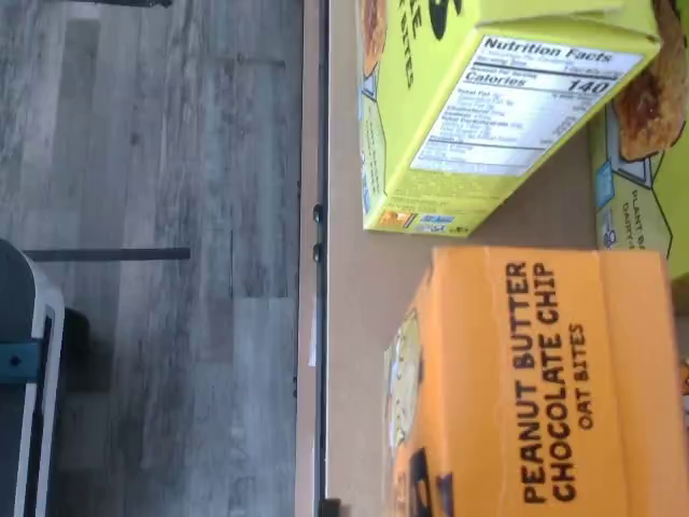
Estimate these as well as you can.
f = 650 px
Q1. The lime-green box at <486, 107> is less than 0.1 m from camera, true? Answer in JSON.
A1. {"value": false}

Q2. Judging from the image, how far is the lime-green box at <486, 107> from the point at <144, 172> in metres? Answer in JSON.
A2. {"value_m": 0.950}

Q3. Determine the distance from the point at <82, 381> to the point at <42, 111>. Measure in metres. Answer in JSON.
A3. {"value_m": 0.451}

Q4. Verify: the point at <249, 28> has smaller depth from the camera than the point at <82, 381>. Answer in JSON.
A4. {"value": false}

Q5. How far is the point at <220, 437> located from the point at <321, 465> in metres? Answer in JSON.
A5. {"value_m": 0.706}

Q6. depth from camera for the point at <321, 465>
Measure in metres. Answer in JSON.
A6. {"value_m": 0.281}

